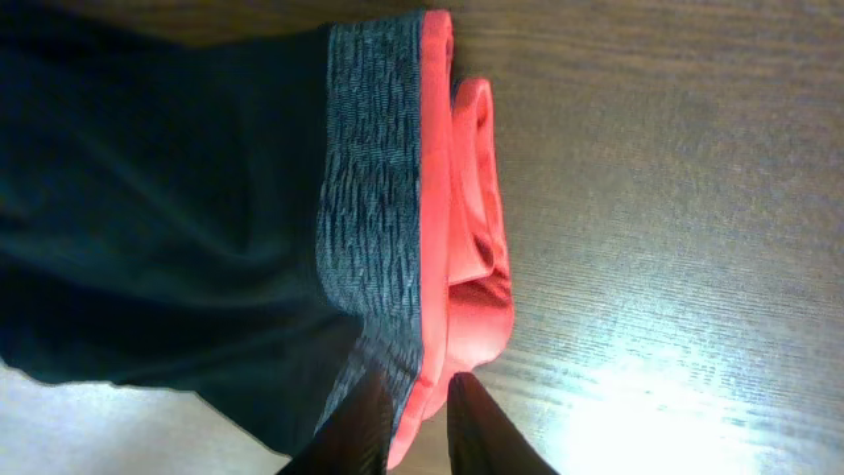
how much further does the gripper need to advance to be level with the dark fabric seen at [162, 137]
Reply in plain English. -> Around 132 millimeters forward.
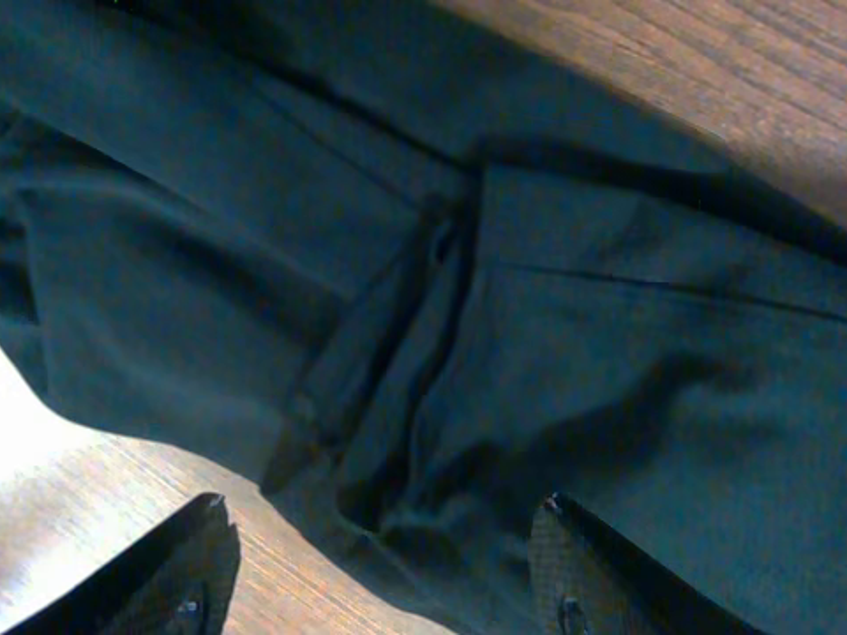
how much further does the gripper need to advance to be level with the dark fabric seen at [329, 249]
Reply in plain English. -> Around 128 millimeters forward.
